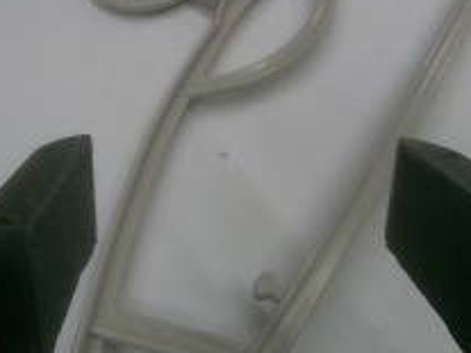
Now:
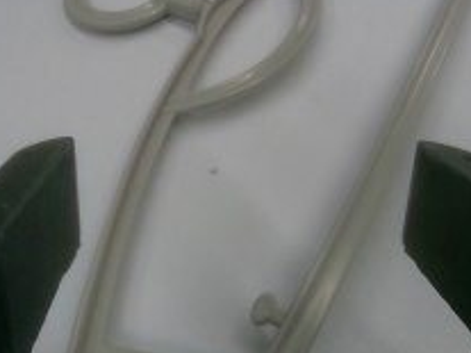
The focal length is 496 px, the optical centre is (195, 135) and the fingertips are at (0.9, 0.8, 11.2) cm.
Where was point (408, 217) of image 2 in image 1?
[390, 209]
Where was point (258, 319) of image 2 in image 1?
[259, 295]
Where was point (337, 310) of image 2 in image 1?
[332, 291]
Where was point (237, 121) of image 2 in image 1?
[249, 108]
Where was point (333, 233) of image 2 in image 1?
[333, 219]
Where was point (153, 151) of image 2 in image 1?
[168, 133]
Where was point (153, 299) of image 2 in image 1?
[162, 270]
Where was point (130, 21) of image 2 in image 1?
[150, 4]
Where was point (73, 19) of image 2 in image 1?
out of view
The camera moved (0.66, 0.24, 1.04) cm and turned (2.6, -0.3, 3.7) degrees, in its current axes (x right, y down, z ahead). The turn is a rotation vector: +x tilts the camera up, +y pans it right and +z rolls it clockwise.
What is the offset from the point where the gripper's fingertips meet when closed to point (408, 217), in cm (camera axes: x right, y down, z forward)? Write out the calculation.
In image 1: (390, 209)
Lens distortion: small
Corrected for the turn = (390, 209) rotated by (-2.6, 0.3, -3.7) degrees = (400, 219)
Shift in x = 400 − 408 = -8 px, too small to triangulate
Depth ≈ 10.0 cm
Right of the camera = (x − centre x) × depth ÷ focal length = (408 − 195) × 10.0 ÷ 496 = 4.3 cm
Down from the camera = (y − centre y) × depth ÷ focal length = (217 − 135) × 10.0 ÷ 496 = 1.7 cm
From the fingertips = (right, down, depth) − fingertips = (4.3, 1.7, 10.0) − (0.9, 0.8, 11.2) = (3.4, 0.9, -1.2) cm
Between the fingers? maybe
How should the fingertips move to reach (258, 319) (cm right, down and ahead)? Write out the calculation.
In image 1: (259, 295)
Lens distortion: small
Corrected for the turn = (259, 295) rotated by (-2.6, 0.3, -3.7) degrees = (274, 316)
Shift in x = 274 − 258 = 16 px
Pixels from centre = 274 − 195 = 79 px
Depth = (focal length × move right − pixels from centre × move ahead) ÷ shift = (496 × 0.66 − 79 × 1.04) ÷ 16 = (327.36 − 82.16) ÷ 16 = 245.2 ÷ 16 = 15.3 cm
Right of the camera = (x − centre x) × depth ÷ focal length = (258 − 195) × 15.3 ÷ 496 = 1.9 cm
Down from the camera = (y − centre y) × depth ÷ focal length = (319 − 135) × 15.3 ÷ 496 = 5.7 cm
From the fingertips = (right, down, depth) − fingertips = (1.9, 5.7, 15.3) − (0.9, 0.8, 11.2) = (1.0, 4.9, 4.1) cm
Between the fingers? no
